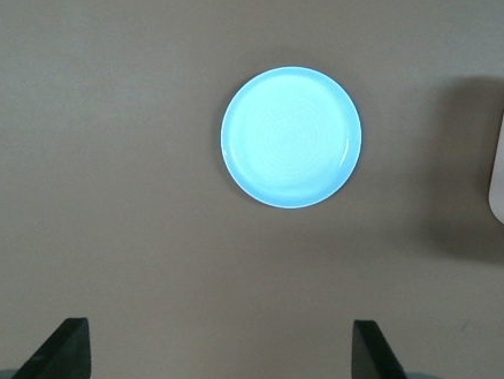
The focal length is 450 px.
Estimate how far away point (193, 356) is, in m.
0.638
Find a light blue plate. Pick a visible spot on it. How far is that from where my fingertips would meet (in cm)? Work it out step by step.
Where the fingertips would meet: pixel (220, 345), depth ≈ 16.4 cm
Light blue plate: pixel (292, 136), depth ≈ 60.2 cm
Forward = object depth - fingertip depth = 60.2 - 16.4 = 43.8 cm
Right of the fingertips ≈ 7.0 cm
Down from the fingertips ≈ -11.6 cm
Straight-line distance = √(forward² + right² + down²) = √(43.8² + 7.0² + (-11.6)²) = 45.8 cm
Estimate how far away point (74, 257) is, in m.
0.616
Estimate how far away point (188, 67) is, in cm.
59.2
